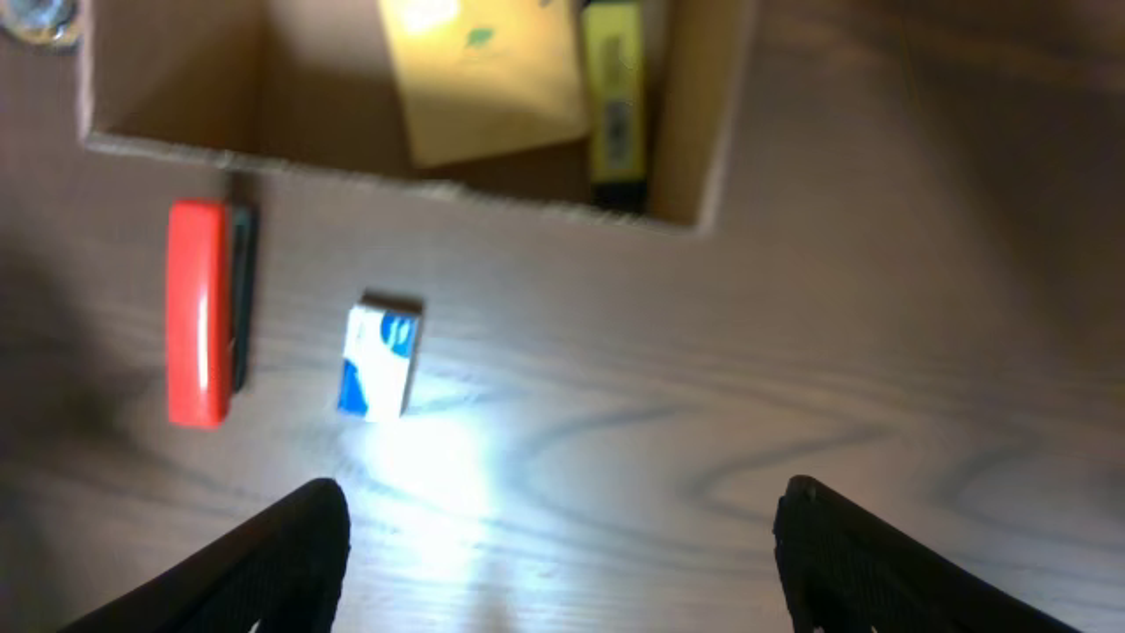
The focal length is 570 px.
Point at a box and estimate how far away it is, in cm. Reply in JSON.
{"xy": [243, 85], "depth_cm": 24.3}
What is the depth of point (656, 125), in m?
0.27
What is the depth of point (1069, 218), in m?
0.29
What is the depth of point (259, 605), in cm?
7.1
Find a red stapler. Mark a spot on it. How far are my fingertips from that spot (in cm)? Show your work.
Where the fingertips would meet: pixel (556, 523), depth ≈ 9.5 cm
Red stapler: pixel (213, 227), depth ≈ 23.0 cm
Forward = object depth - fingertip depth = 23.0 - 9.5 = 13.5 cm
Right of the fingertips ≈ -13.9 cm
Down from the fingertips ≈ -7.0 cm
Total distance = √(forward² + right² + down²) = √(13.5² + (-13.9)² + (-7.0)²) = 20.6 cm
